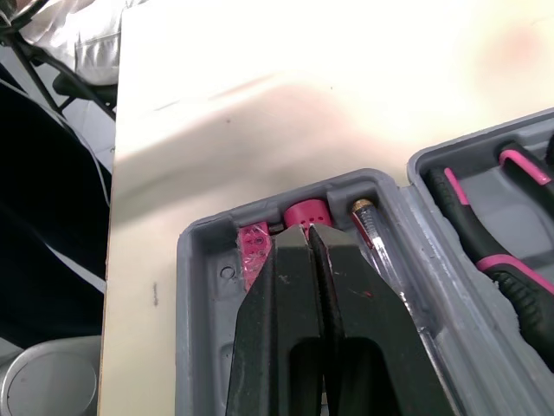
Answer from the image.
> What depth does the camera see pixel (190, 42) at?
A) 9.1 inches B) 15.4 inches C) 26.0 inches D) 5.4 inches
B
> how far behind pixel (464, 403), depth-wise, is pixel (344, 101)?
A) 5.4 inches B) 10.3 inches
A
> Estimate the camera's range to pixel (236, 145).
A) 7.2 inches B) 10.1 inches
B
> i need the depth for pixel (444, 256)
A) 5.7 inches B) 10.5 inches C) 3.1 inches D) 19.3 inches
A
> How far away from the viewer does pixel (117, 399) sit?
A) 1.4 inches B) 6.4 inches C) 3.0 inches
B
